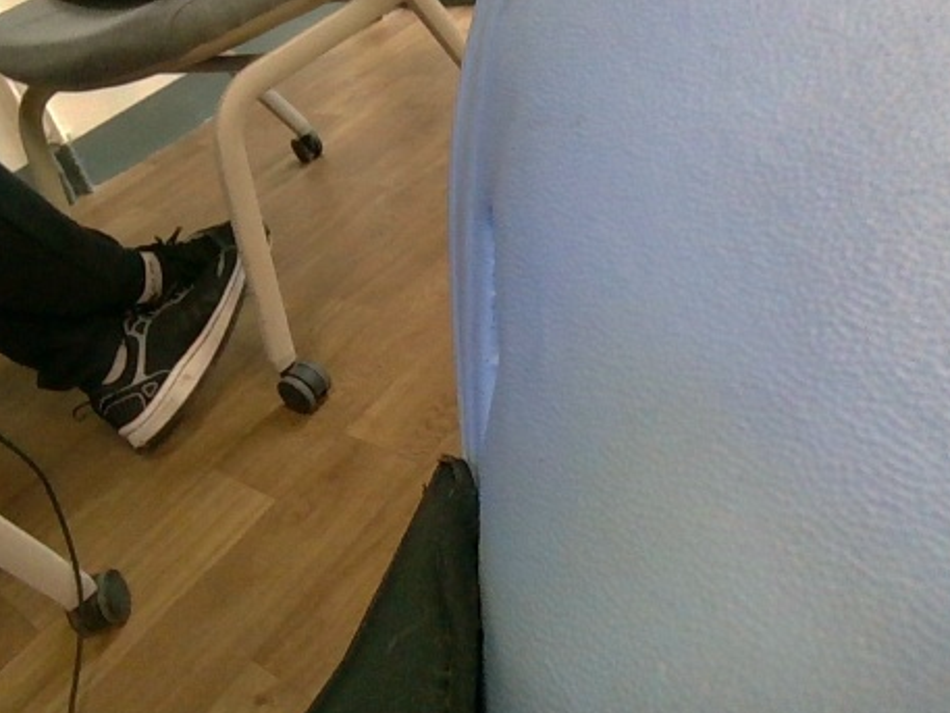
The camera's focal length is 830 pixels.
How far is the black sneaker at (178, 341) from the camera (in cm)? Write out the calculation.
Actual span ≈ 9.9 cm
Edges: (134, 312), (210, 362)
Span in pixels = √((210 − 134)² + (362 − 312)²) = 91 px
Distance = focal length × actual span / span in pixels = 830 × 9.9 / 91 = 90.3 cm
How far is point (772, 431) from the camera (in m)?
0.06
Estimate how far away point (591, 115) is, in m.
0.07
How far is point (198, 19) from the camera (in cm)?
81.3
